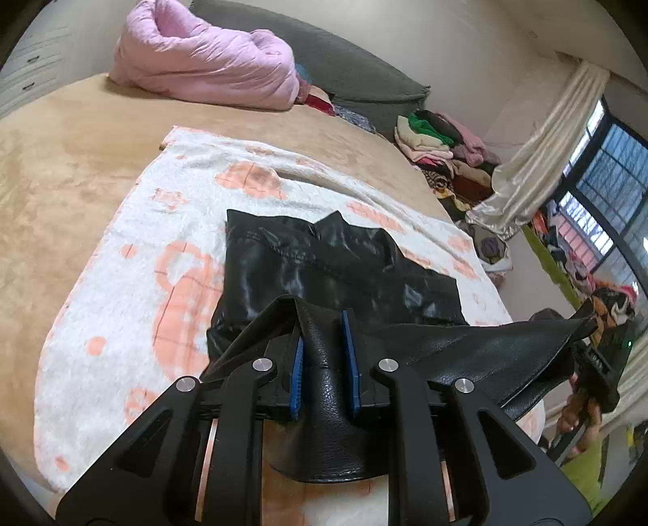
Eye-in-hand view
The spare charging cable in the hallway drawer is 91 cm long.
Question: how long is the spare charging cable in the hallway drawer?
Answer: The spare charging cable is 91 cm long.

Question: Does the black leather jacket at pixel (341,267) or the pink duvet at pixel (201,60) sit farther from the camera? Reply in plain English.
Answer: The pink duvet is the more distant one.

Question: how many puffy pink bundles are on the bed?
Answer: just one

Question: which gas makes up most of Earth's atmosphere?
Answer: nitrogen

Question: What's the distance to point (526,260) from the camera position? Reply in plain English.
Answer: About 60.0 inches from the camera.

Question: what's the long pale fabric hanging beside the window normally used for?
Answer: blocking light and giving privacy

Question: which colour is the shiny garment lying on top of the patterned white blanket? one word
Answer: Black

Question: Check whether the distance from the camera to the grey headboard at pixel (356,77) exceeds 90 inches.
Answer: No

